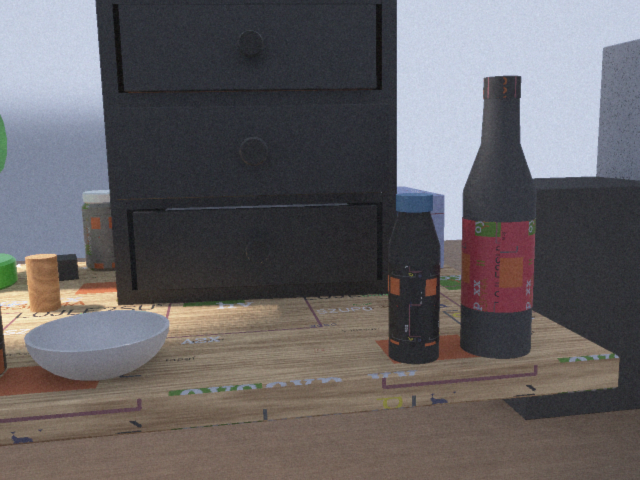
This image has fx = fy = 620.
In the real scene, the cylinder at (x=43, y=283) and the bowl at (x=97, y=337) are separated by 17.5 cm, point to point.
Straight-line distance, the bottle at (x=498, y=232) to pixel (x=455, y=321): 15.2 cm.
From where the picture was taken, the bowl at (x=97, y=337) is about 55.1 cm away.
